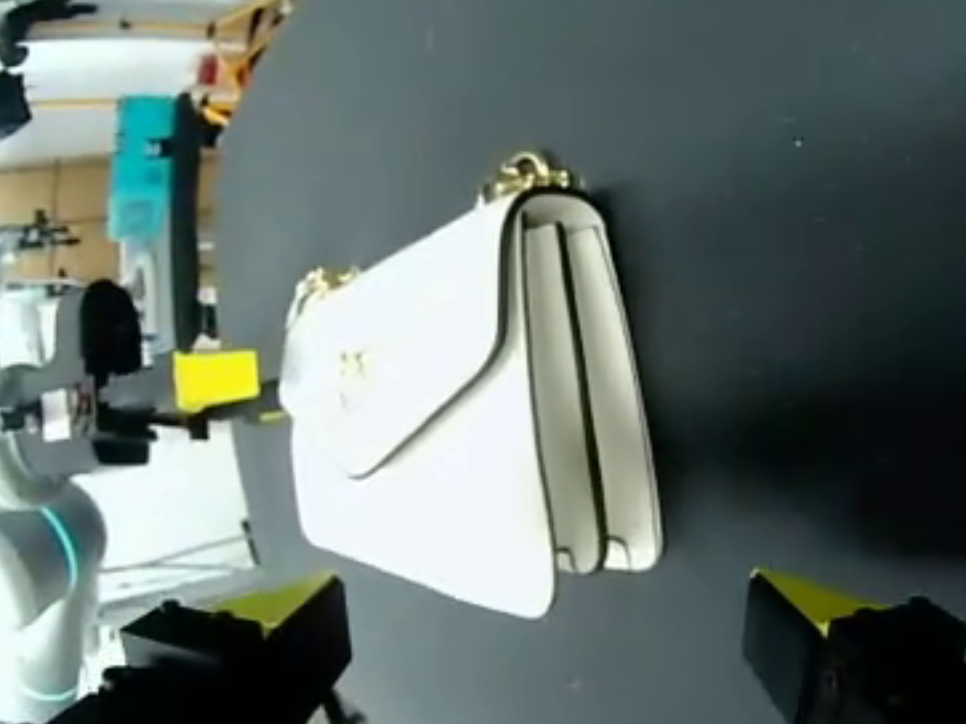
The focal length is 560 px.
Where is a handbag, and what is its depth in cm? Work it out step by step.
Location: (464, 405)
Edge pixels: (432, 233), (498, 611)
Size in pixels = sqrt((498 - 432)^2 + (611 - 233)^2) = 384 px
Actual size: about 13.1 cm
Depth = focal length * actual size / size in pixels = 560 * 13.1 / 384 = 19.1 cm
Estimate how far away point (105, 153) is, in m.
2.372
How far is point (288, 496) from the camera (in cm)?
51.5
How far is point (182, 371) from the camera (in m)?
0.225
